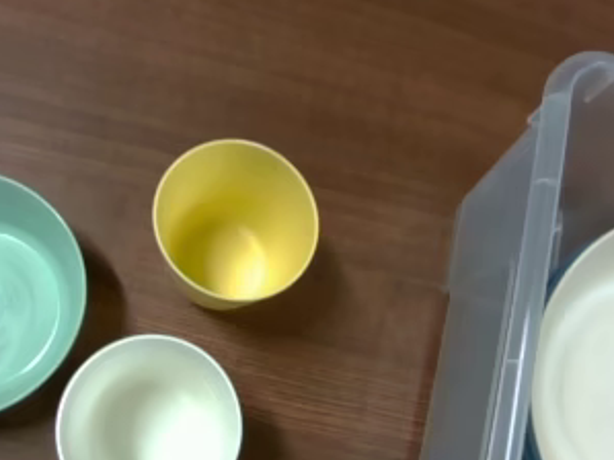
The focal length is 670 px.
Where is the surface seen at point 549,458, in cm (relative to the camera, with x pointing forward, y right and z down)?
(32.8, 12.2, 11.6)

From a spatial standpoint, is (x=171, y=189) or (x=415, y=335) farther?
(x=415, y=335)

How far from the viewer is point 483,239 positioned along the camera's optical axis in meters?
0.368

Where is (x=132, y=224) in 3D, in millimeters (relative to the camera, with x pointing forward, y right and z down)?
(383, -100, -2)

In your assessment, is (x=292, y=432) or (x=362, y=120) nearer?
(x=292, y=432)

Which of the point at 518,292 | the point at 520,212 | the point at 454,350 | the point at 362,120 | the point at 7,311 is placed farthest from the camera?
the point at 362,120

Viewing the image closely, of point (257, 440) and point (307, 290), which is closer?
point (257, 440)

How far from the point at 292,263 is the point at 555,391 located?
156 mm

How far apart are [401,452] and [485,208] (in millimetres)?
147

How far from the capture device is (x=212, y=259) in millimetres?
386

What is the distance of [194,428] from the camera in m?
0.350

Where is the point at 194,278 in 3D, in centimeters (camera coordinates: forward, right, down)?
(38.0, -6.4, 2.8)

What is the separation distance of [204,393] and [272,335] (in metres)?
0.067

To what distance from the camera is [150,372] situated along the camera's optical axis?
1.106 ft

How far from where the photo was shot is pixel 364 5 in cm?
46.1

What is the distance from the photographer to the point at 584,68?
0.308m

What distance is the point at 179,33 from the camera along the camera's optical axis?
1.398 ft

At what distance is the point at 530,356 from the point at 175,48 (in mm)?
283

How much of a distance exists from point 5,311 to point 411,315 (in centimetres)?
23.0

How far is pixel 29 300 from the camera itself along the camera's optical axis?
35.7cm

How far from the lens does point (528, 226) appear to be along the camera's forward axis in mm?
286

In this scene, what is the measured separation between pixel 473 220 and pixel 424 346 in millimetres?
81

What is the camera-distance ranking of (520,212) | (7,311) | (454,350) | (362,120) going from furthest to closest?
(362,120), (454,350), (7,311), (520,212)
